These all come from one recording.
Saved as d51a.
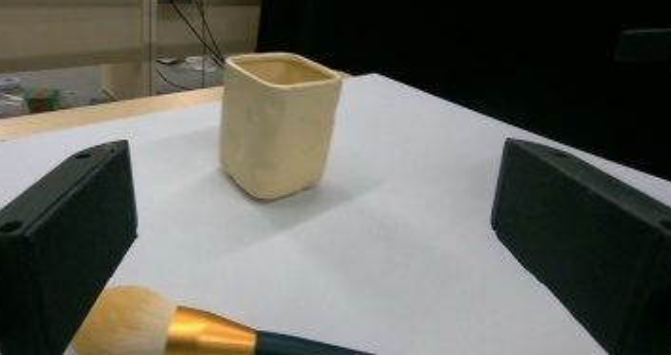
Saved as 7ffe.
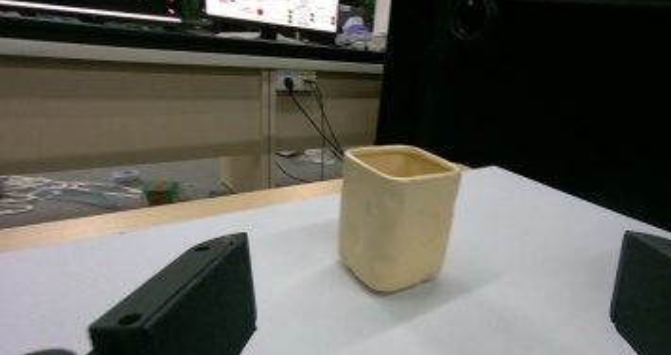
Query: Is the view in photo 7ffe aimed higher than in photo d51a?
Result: Yes.
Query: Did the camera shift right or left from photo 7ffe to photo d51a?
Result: Right.
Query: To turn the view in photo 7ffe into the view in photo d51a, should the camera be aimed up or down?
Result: Down.
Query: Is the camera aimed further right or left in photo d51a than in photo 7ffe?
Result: Right.
